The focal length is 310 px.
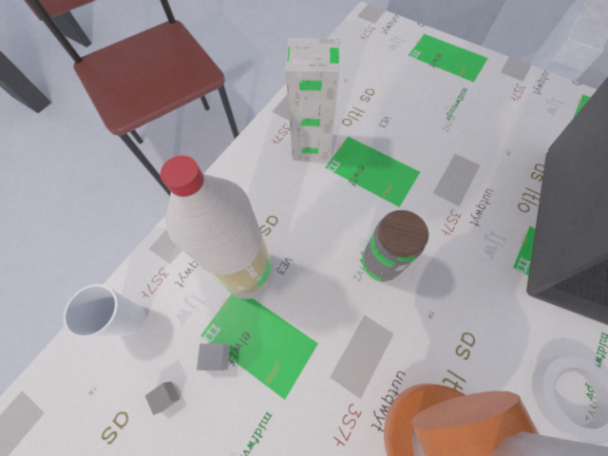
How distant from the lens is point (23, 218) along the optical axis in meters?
1.40

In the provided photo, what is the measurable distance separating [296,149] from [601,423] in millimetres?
617

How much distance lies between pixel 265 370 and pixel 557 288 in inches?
19.11

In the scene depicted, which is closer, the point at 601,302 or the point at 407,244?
the point at 407,244

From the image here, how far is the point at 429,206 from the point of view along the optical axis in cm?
57.7

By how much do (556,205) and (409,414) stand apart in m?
0.40

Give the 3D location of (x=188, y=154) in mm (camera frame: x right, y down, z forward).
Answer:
(-572, -365, 1531)

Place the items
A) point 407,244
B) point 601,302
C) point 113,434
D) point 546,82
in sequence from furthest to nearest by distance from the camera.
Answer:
point 546,82 → point 601,302 → point 113,434 → point 407,244

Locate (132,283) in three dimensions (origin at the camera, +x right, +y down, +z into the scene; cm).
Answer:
(-29.3, 9.5, 52.7)

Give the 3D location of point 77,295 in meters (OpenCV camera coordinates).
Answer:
(-0.310, 0.093, 0.422)

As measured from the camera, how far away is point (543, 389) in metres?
0.43

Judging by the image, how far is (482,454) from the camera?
262 mm

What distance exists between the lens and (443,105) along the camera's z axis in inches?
26.52

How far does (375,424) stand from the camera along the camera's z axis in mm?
441

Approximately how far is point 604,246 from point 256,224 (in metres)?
0.40

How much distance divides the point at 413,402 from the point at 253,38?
2048mm

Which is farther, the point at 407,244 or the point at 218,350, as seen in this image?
the point at 218,350

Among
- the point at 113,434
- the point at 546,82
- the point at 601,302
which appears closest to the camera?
the point at 113,434

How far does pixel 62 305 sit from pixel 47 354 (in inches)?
37.77

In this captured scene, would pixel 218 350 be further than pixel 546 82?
No

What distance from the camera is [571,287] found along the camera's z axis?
1.643 ft

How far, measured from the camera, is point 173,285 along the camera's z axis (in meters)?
0.53

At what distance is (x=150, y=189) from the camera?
145.4 centimetres
